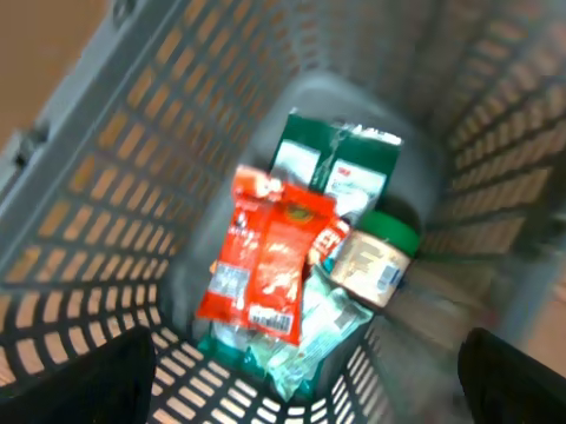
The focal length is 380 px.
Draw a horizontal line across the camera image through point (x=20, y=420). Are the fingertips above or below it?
In the camera image, the fingertips are above point (x=20, y=420).
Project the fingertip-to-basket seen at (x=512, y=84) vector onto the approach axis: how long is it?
Roughly 231 mm ahead of the tips.
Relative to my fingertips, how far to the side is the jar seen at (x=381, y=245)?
About 76 mm right, I think.
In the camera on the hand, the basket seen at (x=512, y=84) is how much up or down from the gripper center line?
The basket seen at (x=512, y=84) is 33 mm up.
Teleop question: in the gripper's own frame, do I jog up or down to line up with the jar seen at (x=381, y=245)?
It's down.
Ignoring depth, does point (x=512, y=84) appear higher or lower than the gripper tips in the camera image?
Point (x=512, y=84) is higher in the camera image.
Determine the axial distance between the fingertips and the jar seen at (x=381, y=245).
Around 257 mm to go.
